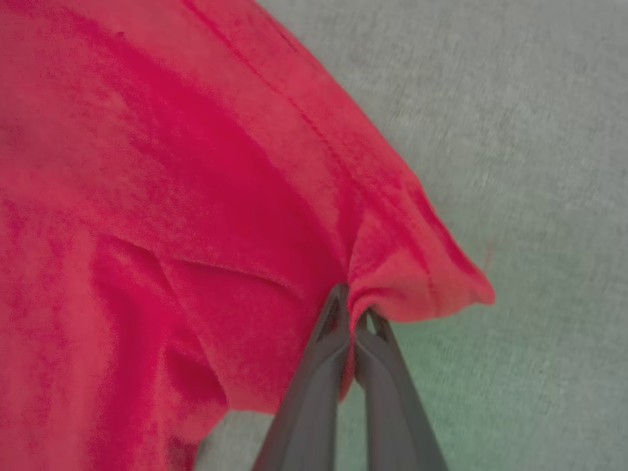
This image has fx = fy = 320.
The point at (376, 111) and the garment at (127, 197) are 0.097 m apart.
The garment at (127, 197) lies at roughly 0.118 m from the camera.
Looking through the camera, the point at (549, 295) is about 0.131 m away.
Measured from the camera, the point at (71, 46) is 0.119 m away.
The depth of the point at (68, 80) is 0.118 m.
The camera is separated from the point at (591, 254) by 0.131 m.
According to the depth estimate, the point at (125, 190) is 0.117 m from the camera.
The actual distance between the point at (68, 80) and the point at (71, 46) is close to 0.013 m.
